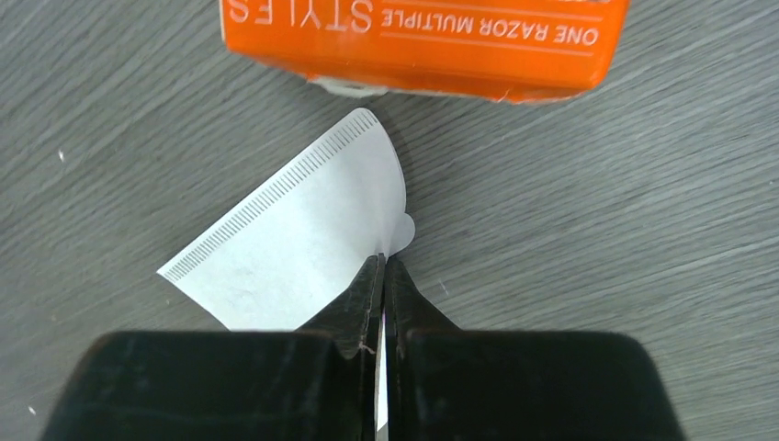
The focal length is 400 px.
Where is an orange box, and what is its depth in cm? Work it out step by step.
Pixel: (517, 50)
Edges: (232, 50), (614, 50)
Size in pixels = 614 - 232 = 382 px
Physical size: about 9.9 cm
Distance = focal length * physical size / size in pixels = 400 * 9.9 / 382 = 10.4 cm
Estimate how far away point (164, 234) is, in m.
0.17
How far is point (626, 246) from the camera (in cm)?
13.6
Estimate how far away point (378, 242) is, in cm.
15.0
